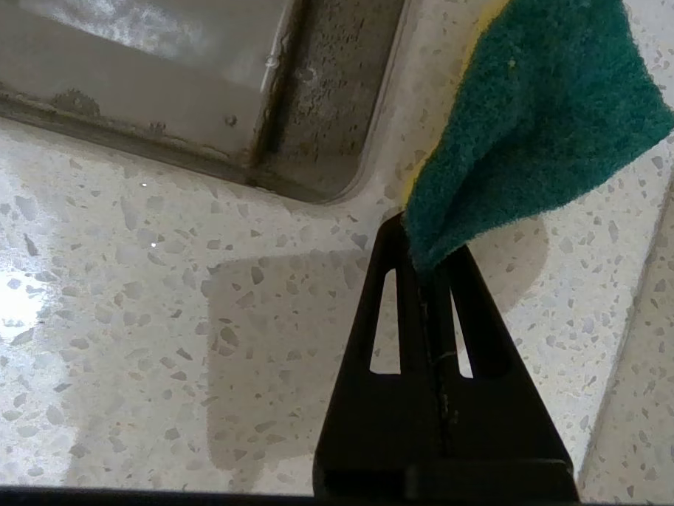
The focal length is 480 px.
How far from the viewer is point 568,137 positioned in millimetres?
101

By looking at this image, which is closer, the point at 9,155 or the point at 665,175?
the point at 9,155

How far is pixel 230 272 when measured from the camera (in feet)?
0.383

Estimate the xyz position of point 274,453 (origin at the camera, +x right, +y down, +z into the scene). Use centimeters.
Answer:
(-1.6, 5.2, 12.5)

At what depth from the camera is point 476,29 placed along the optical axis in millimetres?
122

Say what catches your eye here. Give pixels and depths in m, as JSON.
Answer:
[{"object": "sponge", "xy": [540, 125], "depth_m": 0.102}]

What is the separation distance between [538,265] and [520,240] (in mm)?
10

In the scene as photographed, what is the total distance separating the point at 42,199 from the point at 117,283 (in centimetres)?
2.3

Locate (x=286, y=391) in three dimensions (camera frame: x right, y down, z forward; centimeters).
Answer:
(-1.3, 3.5, 12.4)

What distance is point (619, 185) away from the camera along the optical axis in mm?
139

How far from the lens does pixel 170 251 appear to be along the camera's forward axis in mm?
113

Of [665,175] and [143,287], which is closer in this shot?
[143,287]

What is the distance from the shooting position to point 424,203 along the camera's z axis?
102 millimetres

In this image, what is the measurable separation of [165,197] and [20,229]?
0.030 metres

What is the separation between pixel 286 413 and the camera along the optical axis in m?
0.124

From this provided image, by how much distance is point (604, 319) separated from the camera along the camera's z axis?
0.146 m

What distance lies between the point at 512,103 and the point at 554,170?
0.017 metres
